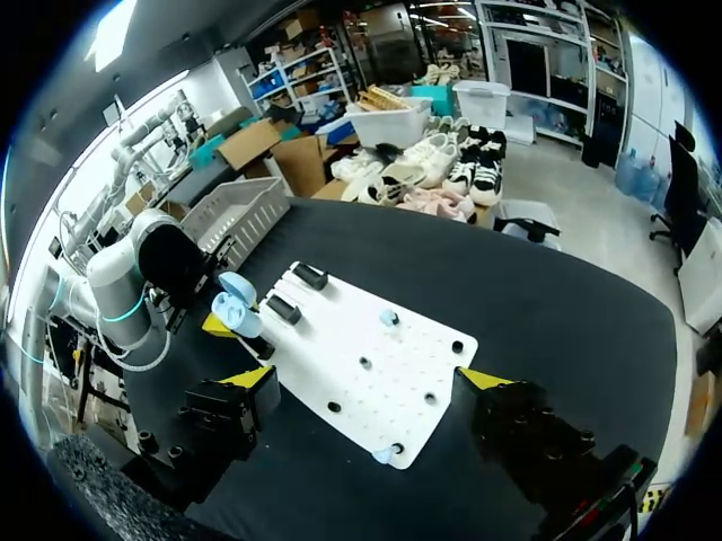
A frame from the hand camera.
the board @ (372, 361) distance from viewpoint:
0.252 m
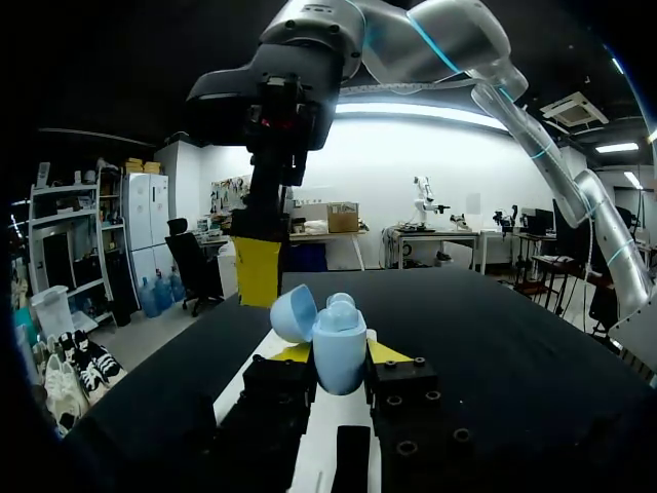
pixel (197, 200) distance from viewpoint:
3.117 m
